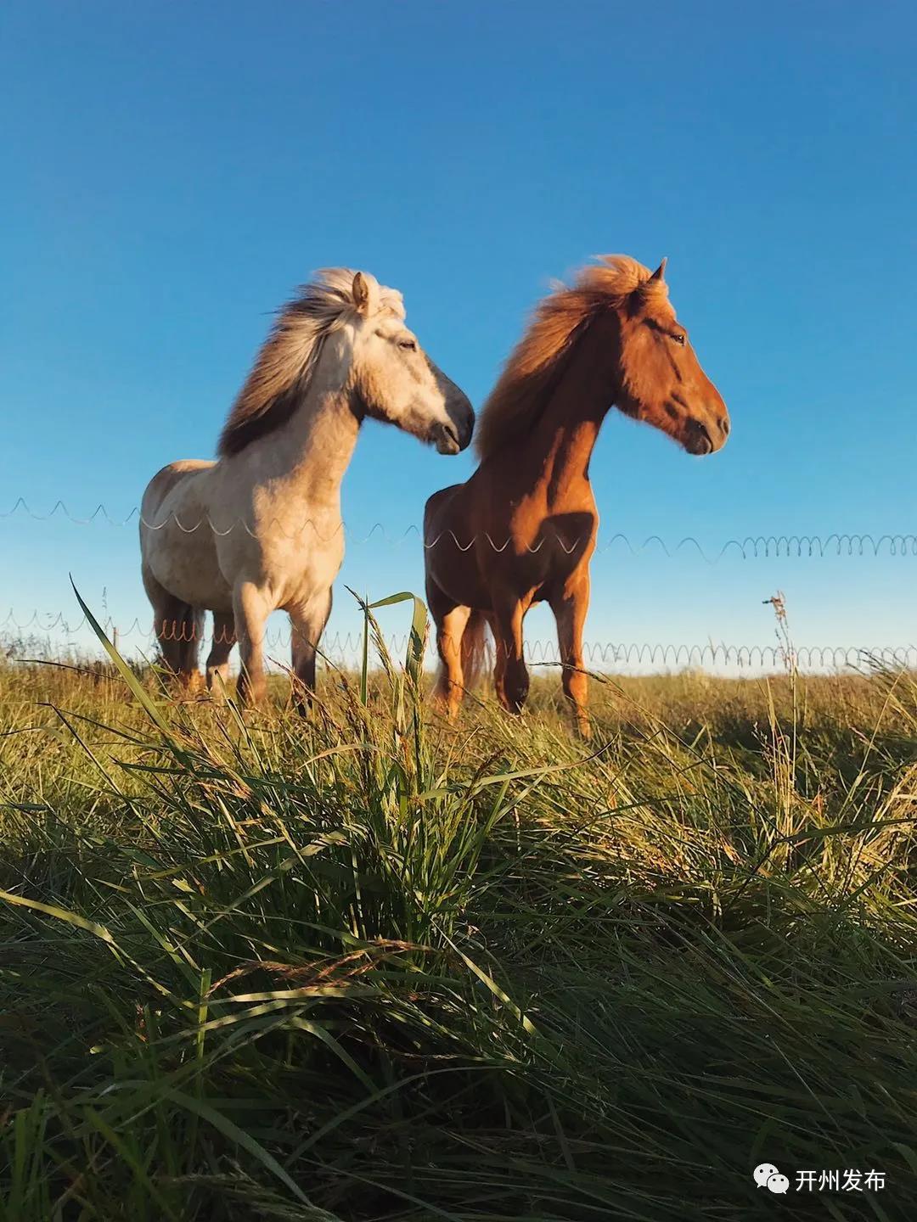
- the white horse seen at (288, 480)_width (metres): 0.52
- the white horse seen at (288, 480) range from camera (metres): 4.53
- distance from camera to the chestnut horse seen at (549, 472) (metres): 4.46
